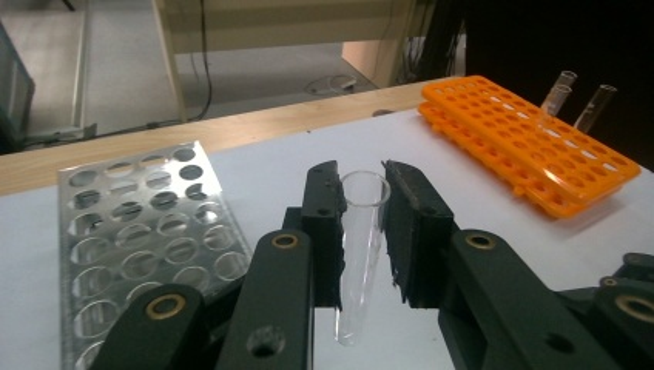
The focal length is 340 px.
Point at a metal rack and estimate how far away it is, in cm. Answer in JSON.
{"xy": [145, 232], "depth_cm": 21.1}
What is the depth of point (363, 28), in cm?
159.9
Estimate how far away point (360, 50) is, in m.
2.034
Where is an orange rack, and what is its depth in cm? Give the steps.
Location: (523, 145)
Endpoints: (421, 91), (603, 195)
Size in the image = √((603 − 421)² + (195 − 91)²) = 210 px
Physical size ≈ 23.9 cm
Depth = focal length × physical size ÷ size in the image = 340 × 23.9 ÷ 210 = 38.7 cm
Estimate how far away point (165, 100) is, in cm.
171.3
